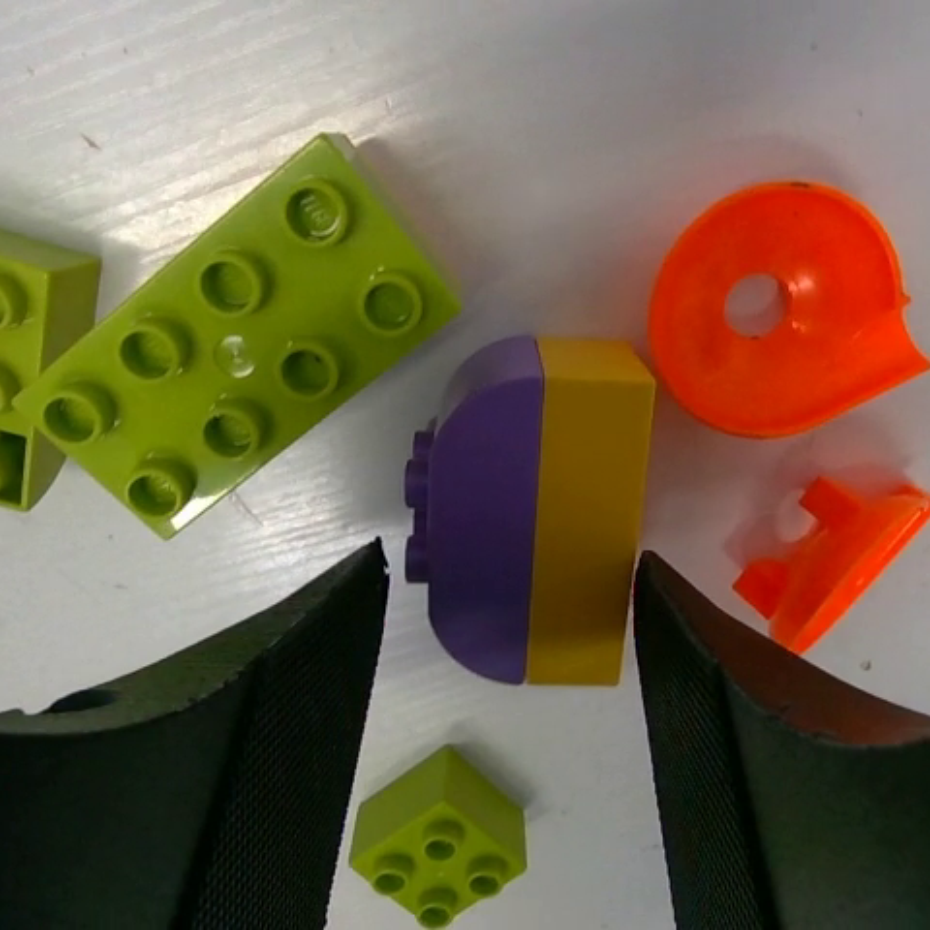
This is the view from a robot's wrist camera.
Horizontally in the image, is the small lime brick seen at (x=6, y=299) on the left or the right of the lime-green brick seen at (x=303, y=295)?
Answer:
left
To bring the purple brick seen at (x=471, y=473) to the lime-green brick seen at (x=303, y=295), should the robot move it toward the left or the right side of the image?
Answer:
left
Quick check: is the end effector to the left of the yellow brick seen at (x=597, y=386)? Yes or no?
Answer:
yes
With the purple brick seen at (x=471, y=473) as the fixed target, is the lime-green brick seen at (x=303, y=295) moved down or up in the image?
Answer:
down
To be placed on the small lime brick seen at (x=6, y=299), does the purple brick seen at (x=471, y=473) have to go down or up in the frame?
Answer:
up
